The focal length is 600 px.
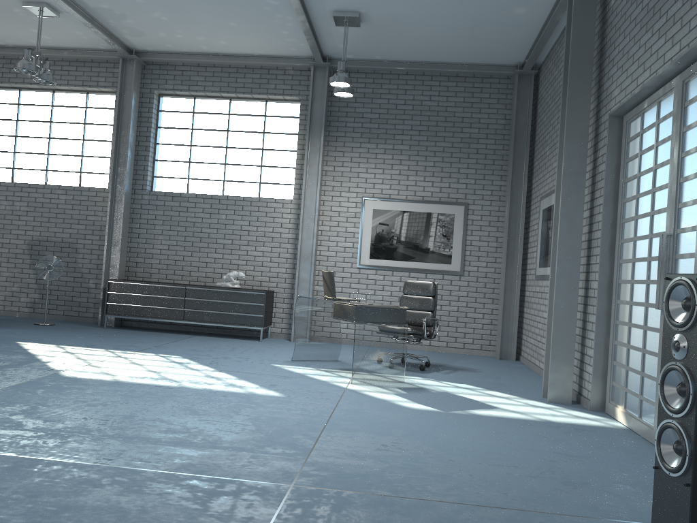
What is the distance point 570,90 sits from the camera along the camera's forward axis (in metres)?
5.32

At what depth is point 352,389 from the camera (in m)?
5.22

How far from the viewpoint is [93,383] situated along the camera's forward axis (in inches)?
185

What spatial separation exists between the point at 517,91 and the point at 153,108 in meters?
5.25

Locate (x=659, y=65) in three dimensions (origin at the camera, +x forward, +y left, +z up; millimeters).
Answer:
(4073, -2101, 1321)

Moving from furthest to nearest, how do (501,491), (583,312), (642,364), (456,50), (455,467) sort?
(456,50)
(583,312)
(642,364)
(455,467)
(501,491)

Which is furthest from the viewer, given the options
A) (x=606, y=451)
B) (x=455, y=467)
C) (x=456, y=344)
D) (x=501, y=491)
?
(x=456, y=344)

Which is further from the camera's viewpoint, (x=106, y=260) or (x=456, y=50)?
(x=106, y=260)

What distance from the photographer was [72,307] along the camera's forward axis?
8.97 meters

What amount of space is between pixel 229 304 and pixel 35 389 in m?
3.94

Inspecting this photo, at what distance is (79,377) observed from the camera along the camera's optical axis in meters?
4.86

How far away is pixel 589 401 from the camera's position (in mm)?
5060

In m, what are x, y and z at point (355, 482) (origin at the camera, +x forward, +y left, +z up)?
(2.86, -0.03, -1.05)

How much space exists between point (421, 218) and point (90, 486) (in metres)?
6.48

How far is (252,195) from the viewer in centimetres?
896

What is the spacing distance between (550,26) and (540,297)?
307 cm

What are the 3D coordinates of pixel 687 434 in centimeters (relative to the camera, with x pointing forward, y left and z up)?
(152, -85, -44)

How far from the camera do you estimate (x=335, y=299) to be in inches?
238

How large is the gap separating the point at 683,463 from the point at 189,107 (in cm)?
871

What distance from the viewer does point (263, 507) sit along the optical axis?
2480 millimetres

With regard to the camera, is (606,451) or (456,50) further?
(456,50)

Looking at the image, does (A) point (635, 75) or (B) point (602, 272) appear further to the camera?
(B) point (602, 272)

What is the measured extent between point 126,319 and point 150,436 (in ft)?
19.4
